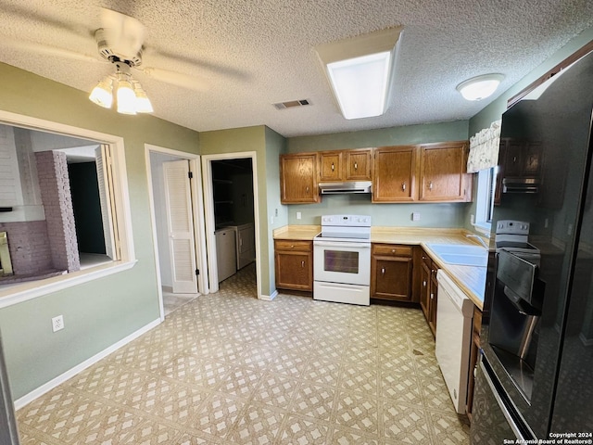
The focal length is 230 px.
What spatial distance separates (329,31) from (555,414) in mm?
1877

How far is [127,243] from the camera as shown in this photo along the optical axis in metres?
2.46

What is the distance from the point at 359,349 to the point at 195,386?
1476mm

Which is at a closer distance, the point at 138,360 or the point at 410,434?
the point at 410,434

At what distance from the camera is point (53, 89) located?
6.17 feet

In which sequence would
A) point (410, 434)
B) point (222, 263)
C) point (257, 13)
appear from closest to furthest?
point (257, 13)
point (410, 434)
point (222, 263)

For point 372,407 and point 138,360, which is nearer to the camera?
point 372,407

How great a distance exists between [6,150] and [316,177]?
11.7ft

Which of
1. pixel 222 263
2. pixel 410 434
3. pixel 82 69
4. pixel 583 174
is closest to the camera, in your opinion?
pixel 583 174

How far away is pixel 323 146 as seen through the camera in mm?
3760

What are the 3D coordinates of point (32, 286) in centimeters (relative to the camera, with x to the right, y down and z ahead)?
(-201, 49, 179)

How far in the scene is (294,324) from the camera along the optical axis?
9.09 feet

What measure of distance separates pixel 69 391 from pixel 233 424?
4.59 feet

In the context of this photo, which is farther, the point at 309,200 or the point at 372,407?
the point at 309,200

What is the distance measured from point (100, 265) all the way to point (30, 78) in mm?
1616

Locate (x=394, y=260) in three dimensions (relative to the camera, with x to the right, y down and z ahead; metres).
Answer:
(1.26, 0.48, 3.03)

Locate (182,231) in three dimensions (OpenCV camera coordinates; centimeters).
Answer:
(-171, 13, 353)

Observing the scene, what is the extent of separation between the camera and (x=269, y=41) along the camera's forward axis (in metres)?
1.46

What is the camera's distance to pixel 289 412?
1.64 m

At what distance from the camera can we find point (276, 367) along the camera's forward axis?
6.81 ft

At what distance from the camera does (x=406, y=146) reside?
3176 mm

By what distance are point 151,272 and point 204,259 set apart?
2.84ft

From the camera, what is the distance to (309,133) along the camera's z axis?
3.70 metres
